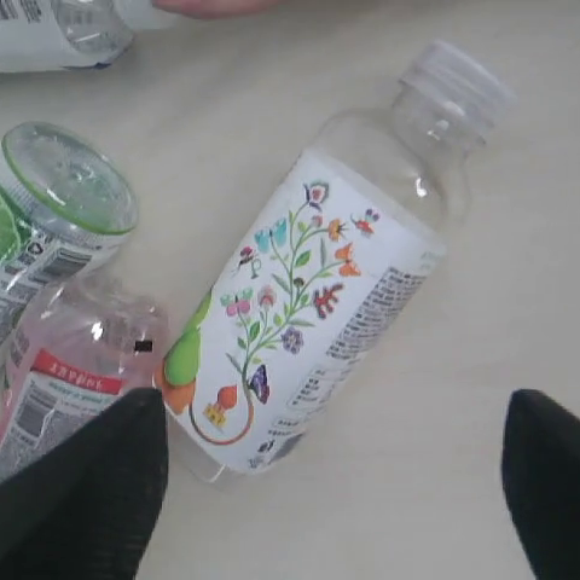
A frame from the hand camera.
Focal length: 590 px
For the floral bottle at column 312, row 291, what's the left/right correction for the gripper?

Left: 0.006 m.

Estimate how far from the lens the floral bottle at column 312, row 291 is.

0.207 m.

